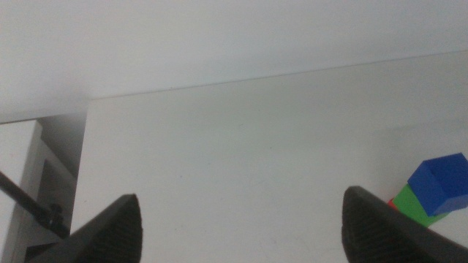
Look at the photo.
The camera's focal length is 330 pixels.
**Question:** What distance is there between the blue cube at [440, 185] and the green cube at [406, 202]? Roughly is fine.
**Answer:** Somewhere around 7 cm.

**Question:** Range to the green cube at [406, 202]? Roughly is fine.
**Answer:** The depth is 43 cm.

